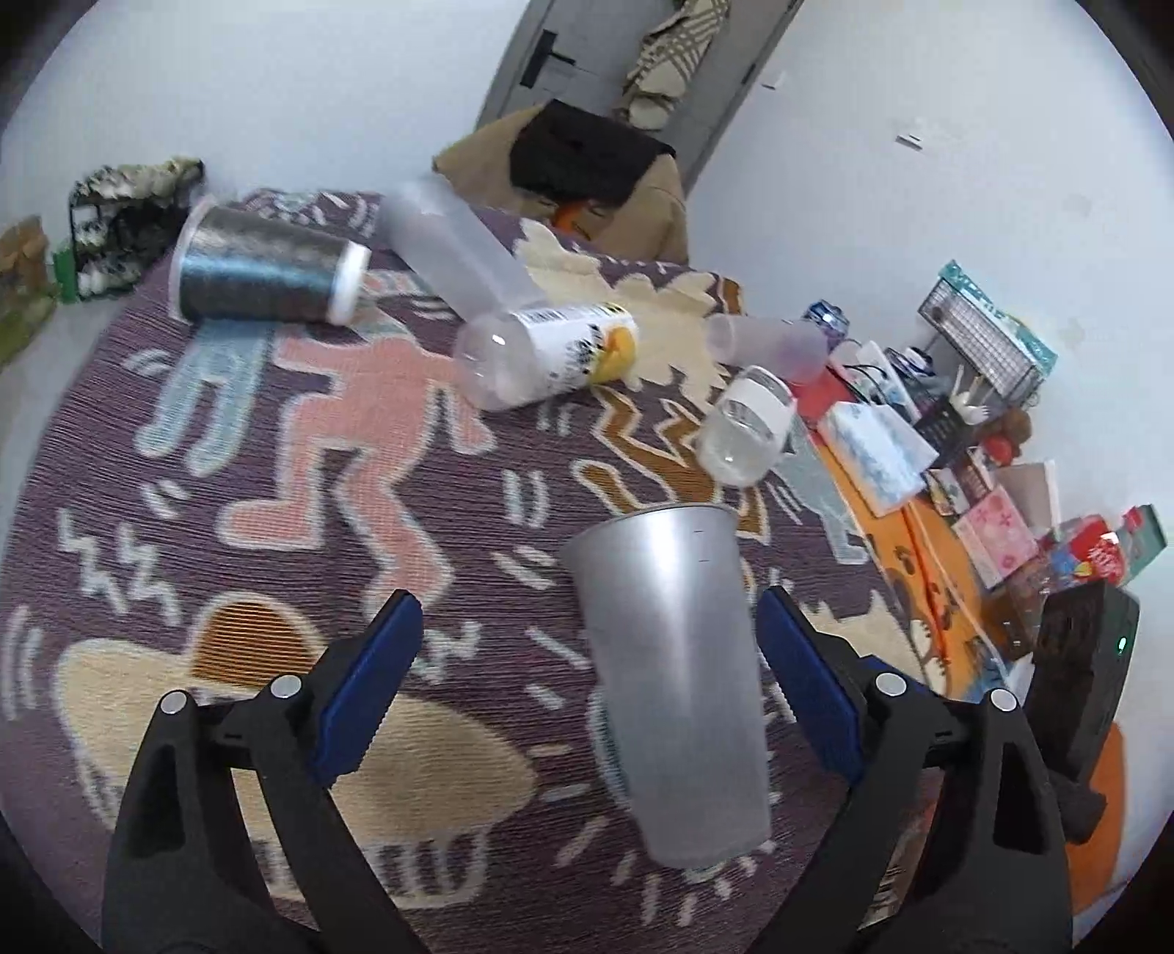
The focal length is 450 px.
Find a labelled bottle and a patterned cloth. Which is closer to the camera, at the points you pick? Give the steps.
Labelled bottle: at (515, 359), depth ≈ 26.1 cm
Patterned cloth: at (234, 488), depth ≈ 18.2 cm
Depths: 18.2 < 26.1
Answer: patterned cloth
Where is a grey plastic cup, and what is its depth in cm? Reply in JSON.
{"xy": [658, 577], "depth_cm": 17.5}
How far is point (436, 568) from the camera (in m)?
0.209
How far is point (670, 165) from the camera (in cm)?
78.1
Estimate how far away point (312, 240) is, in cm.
23.2
